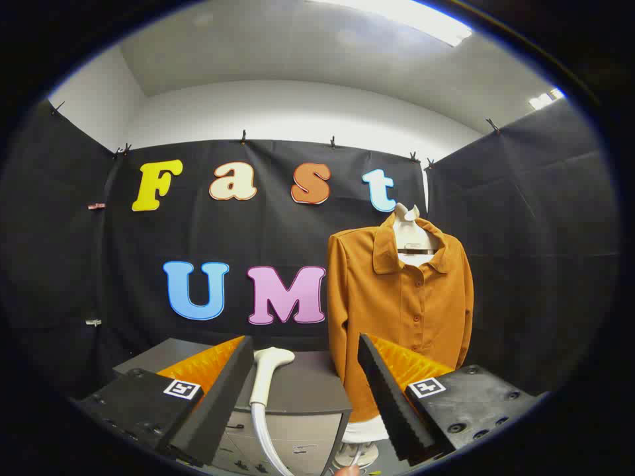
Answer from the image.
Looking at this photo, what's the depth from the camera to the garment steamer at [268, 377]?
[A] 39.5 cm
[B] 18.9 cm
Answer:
[A]
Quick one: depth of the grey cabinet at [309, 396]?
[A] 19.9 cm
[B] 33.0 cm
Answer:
[B]
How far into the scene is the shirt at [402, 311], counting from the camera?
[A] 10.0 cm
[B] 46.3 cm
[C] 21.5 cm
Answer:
[B]
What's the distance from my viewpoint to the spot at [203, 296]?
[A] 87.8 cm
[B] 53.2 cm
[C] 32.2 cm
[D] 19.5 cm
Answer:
[A]
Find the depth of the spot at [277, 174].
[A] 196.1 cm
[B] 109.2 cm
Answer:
[B]
